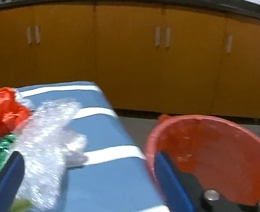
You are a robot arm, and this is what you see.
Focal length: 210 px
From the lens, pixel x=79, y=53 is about 116.1cm away.
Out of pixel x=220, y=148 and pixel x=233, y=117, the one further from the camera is pixel x=233, y=117.
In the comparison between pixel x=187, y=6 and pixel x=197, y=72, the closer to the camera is pixel x=187, y=6.
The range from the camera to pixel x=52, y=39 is 111.8cm.
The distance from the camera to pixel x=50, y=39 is 112.0cm.
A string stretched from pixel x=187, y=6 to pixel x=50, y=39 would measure 81.7cm.
